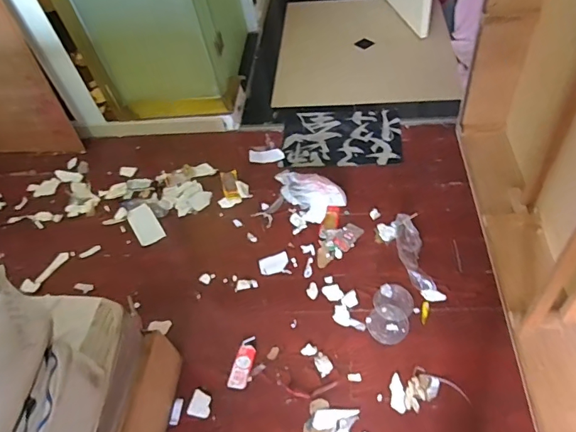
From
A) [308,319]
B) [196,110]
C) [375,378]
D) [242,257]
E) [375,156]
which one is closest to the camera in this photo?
[375,378]

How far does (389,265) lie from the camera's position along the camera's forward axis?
1.578 metres

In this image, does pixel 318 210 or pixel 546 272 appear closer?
pixel 546 272

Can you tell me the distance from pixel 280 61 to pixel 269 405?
1.906 metres

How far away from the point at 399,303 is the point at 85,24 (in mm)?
1763

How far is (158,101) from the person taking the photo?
2223mm

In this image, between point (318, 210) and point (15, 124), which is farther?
point (15, 124)

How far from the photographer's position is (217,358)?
1.479 metres

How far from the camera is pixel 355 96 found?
2584 millimetres

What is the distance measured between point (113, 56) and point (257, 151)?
78.4cm

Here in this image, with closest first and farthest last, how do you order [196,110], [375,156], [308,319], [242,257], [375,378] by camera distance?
[375,378] < [308,319] < [242,257] < [375,156] < [196,110]

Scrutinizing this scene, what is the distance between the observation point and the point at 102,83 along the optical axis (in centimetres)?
213.9

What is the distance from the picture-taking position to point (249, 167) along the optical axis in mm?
2016

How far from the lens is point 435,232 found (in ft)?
5.436

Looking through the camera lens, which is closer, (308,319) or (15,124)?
(308,319)

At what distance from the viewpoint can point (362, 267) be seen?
161.5 cm

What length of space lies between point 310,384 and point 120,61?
1.658 meters

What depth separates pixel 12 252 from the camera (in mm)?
1876

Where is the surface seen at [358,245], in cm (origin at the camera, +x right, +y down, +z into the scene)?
(27.7, 11.4, 167.4)

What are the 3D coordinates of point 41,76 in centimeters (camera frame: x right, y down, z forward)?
(-114.1, -65.7, 216.3)

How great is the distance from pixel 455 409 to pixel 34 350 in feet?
3.559

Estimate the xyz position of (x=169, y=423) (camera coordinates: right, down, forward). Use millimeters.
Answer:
(-350, 623, 1381)

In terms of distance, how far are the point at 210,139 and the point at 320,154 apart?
55.9 cm
